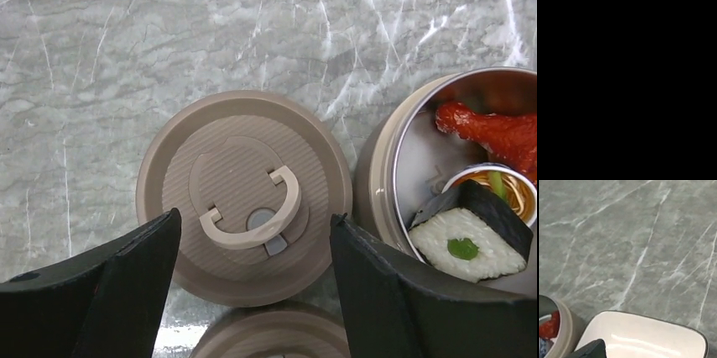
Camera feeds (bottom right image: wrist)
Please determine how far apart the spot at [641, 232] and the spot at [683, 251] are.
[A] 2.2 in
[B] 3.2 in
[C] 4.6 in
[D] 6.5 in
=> [B] 3.2 in
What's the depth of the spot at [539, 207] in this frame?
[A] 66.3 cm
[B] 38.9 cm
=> [A] 66.3 cm
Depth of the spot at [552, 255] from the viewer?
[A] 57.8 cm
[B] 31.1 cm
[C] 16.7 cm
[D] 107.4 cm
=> [A] 57.8 cm
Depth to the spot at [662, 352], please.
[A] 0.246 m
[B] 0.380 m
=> [B] 0.380 m
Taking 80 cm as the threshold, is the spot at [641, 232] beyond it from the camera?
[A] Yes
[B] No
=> [B] No
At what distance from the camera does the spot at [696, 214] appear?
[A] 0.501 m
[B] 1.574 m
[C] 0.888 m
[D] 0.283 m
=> [A] 0.501 m
